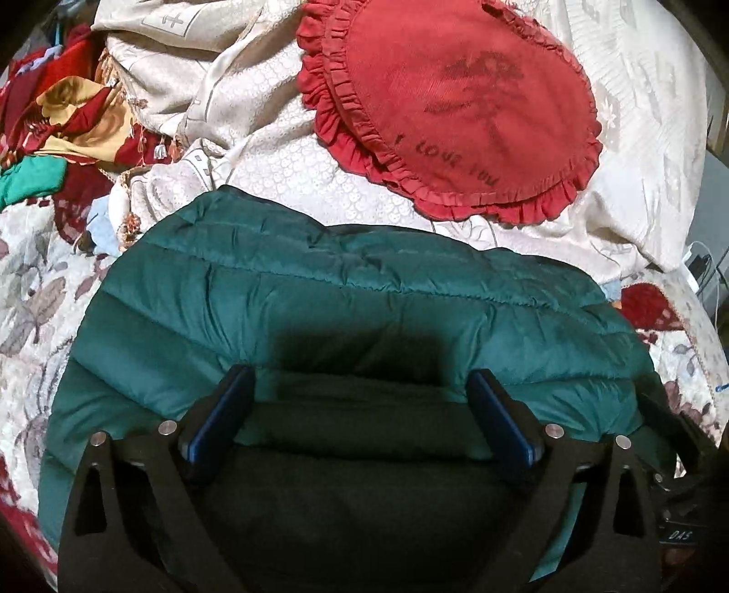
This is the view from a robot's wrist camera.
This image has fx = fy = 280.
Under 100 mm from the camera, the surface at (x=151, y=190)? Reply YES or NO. NO
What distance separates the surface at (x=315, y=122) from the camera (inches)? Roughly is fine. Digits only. 11
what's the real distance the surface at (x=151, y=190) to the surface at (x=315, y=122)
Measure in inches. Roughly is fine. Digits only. 8
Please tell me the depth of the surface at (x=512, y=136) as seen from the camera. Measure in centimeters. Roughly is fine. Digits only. 26
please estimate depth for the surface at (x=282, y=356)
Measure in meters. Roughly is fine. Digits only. 0.12
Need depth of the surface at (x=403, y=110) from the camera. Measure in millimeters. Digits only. 245
